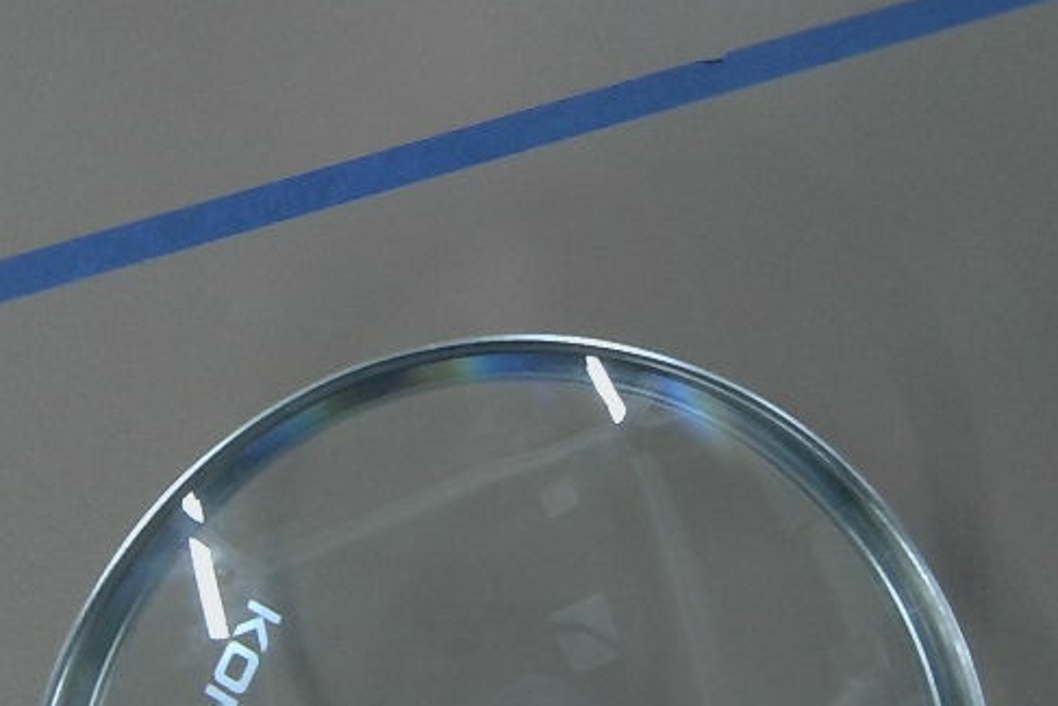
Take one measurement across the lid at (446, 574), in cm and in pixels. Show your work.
Real size ≈ 17.0 cm
Edge pixels: (105, 574), (928, 574)
Size in pixels = 928 − 105 = 823 px
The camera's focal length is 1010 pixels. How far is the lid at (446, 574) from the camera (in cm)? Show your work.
Depth = focal length × real size ÷ size in pixels = 1010 × 17.0 ÷ 823 = 20.9 cm
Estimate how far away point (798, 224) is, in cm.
25.3
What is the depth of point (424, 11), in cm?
25.3
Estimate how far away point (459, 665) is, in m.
0.227
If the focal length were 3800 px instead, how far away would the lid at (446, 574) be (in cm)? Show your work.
Depth = focal length × real size ÷ size in pixels = 3800 × 17.0 ÷ 823 = 78.5 cm
